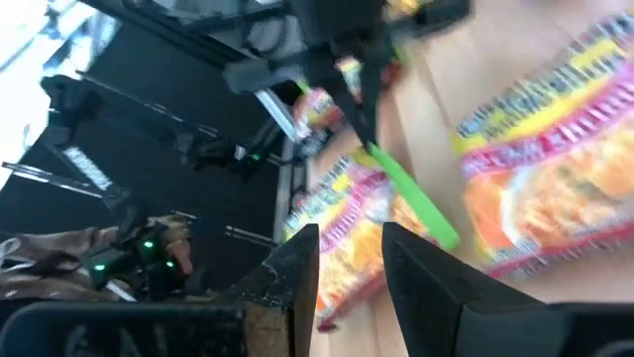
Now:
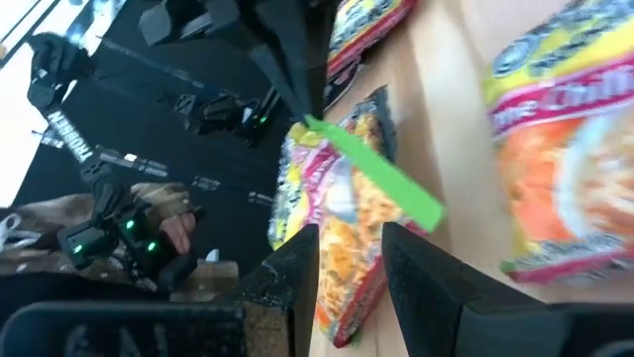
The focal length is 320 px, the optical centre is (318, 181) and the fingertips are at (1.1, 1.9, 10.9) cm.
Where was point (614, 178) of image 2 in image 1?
[534, 208]
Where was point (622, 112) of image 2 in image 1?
[536, 168]
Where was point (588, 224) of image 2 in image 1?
[521, 237]
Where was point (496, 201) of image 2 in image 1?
[466, 226]
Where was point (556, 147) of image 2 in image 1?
[501, 188]
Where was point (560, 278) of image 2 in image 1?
[508, 273]
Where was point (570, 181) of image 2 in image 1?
[509, 210]
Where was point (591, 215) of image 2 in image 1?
[522, 231]
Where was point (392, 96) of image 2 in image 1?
[382, 142]
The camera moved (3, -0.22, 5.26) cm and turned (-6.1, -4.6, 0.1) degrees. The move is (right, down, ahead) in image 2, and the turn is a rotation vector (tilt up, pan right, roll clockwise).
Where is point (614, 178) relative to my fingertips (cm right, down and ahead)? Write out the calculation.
Match in image 1: (534, 208)
Lens distortion: small
Corrected for the turn = (534, 208) rotated by (6.1, 4.6, -0.1) degrees = (573, 174)
Disparity in x = 573 - 614 = -41 px
Pixels from centre = 573 - 318 = 255 px
Depth = (focal length × move right - pixels from centre × move ahead) / disparity = (320 × 3 - 255 × 5.26) / (-41) = (960 - 1341.3) / (-41) = -381.3 / (-41) = 9.3 cm
Right of the camera = (x - centre x) × depth / focal length = (614 - 318) × 9.3 / 320 = 8.6 cm
Down from the camera = (y - centre y) × depth / focal length = (178 - 181) × 9.3 / 320 = -0.1 cm
From the fingertips = (right, down, depth) - fingertips = (8.6, -0.1, 9.3) - (1.1, 1.9, 10.9) = (7.5, -2.0, -1.6) cm
Would closing now pinch that exact spot? no
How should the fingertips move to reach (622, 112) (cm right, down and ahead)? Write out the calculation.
Match in image 1: (536, 168)
Lens distortion: small
Corrected for the turn = (536, 168) rotated by (6.1, 4.6, -0.1) degrees = (578, 131)
Disparity in x = 578 - 622 = -44 px
Pixels from centre = 578 - 318 = 260 px
Depth = (focal length × move right - pixels from centre × move ahead) / disparity = (320 × 3 - 260 × 5.26) / (-44) = (960 - 1367.6) / (-44) = -407.6 / (-44) = 9.3 cm
Right of the camera = (x - centre x) × depth / focal length = (622 - 318) × 9.3 / 320 = 8.8 cm
Down from the camera = (y - centre y) × depth / focal length = (112 - 181) × 9.3 / 320 = -2.0 cm
From the fingertips = (right, down, depth) - fingertips = (8.8, -2.0, 9.3) - (1.1, 1.9, 10.9) = (7.7, -3.9, -1.6) cm
Would closing now pinch that exact spot? no
